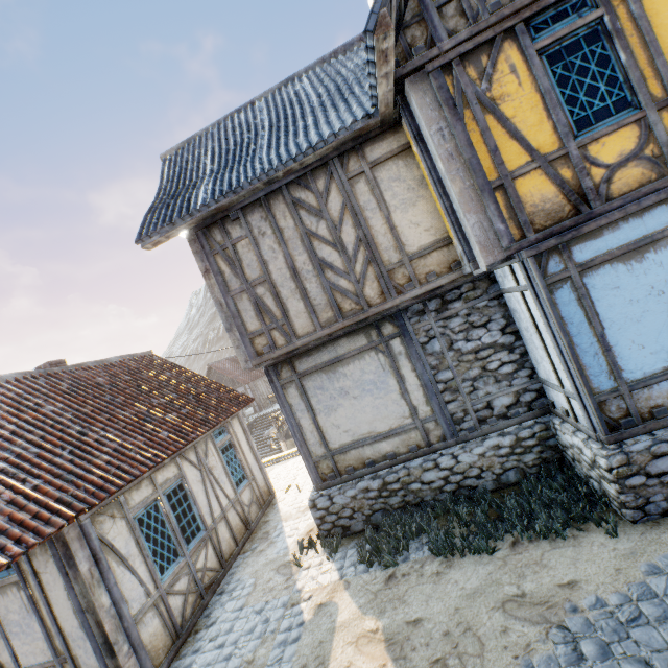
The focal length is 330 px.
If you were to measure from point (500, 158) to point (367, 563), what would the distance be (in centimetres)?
675

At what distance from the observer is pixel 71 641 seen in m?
5.10

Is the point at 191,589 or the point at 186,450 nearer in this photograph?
the point at 191,589

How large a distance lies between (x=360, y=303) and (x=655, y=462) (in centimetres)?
471

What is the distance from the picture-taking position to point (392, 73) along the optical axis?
4574 mm

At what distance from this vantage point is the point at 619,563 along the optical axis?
161 inches

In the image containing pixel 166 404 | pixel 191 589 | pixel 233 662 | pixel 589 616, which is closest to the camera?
pixel 589 616

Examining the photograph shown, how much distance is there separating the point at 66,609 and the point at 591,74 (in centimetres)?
1078

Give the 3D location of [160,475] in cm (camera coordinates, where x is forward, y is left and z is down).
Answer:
(689, 359, 292)

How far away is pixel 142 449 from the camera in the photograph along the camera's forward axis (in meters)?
7.05

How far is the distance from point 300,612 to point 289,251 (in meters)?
6.20

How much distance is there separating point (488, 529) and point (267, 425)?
78.5ft

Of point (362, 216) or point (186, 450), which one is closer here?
point (362, 216)

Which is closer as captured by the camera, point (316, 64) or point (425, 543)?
point (425, 543)

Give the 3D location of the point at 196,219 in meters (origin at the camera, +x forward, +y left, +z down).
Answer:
(6.22, 2.56, -2.13)

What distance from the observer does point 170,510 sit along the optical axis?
6.78m

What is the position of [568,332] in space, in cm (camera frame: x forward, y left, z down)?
(472, -331, -2)

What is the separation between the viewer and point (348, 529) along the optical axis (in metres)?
6.92

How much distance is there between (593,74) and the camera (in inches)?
178

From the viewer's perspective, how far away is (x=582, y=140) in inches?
179

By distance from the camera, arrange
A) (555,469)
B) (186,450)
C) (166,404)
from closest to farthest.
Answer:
1. (555,469)
2. (186,450)
3. (166,404)

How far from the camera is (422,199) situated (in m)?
5.84

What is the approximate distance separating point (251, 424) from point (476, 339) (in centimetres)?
2489
